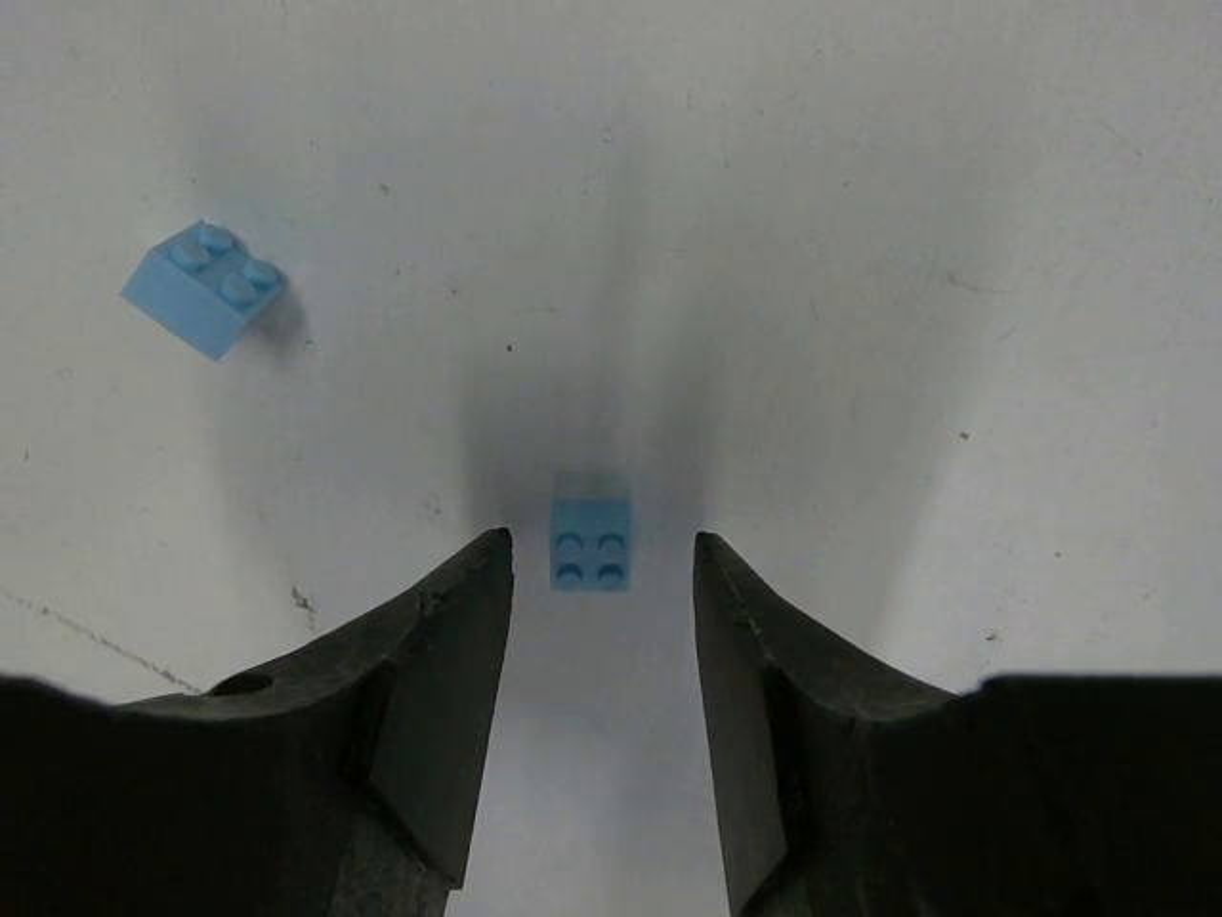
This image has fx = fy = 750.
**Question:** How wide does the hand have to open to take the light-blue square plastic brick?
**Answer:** ~16 mm

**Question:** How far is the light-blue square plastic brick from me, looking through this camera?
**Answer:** ~147 mm

